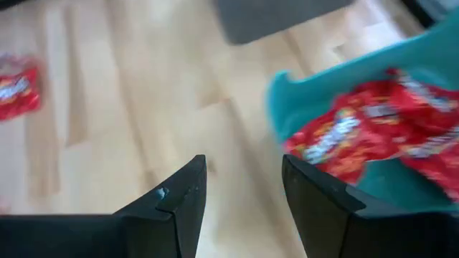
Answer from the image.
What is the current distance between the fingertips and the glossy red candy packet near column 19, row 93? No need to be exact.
35 centimeters
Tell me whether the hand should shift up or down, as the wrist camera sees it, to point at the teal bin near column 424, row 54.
up
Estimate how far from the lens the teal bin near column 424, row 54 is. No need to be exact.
22 centimeters
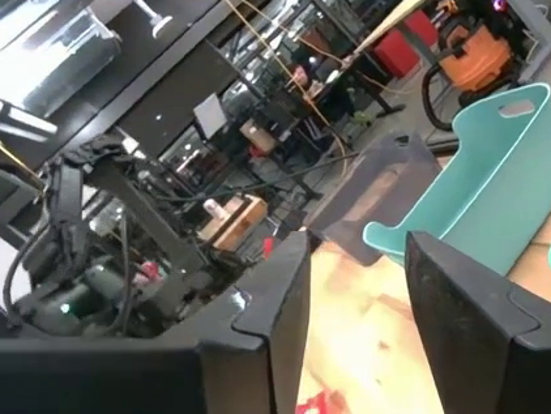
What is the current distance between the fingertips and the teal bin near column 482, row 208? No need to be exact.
24 centimeters
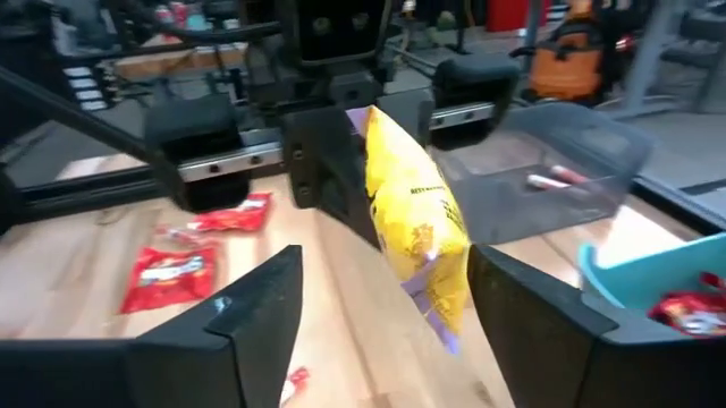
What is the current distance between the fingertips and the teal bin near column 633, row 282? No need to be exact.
26 centimeters
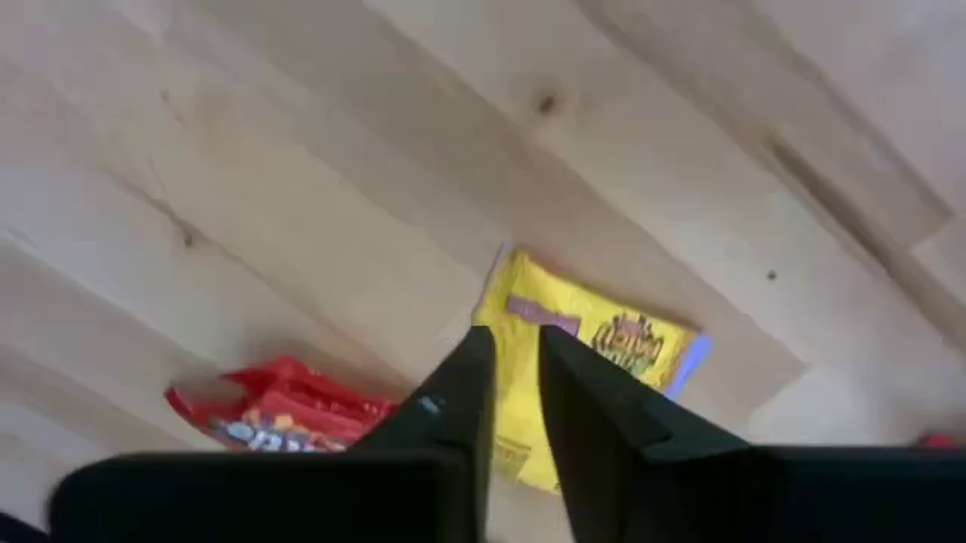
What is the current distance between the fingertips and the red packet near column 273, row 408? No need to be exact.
10 centimeters
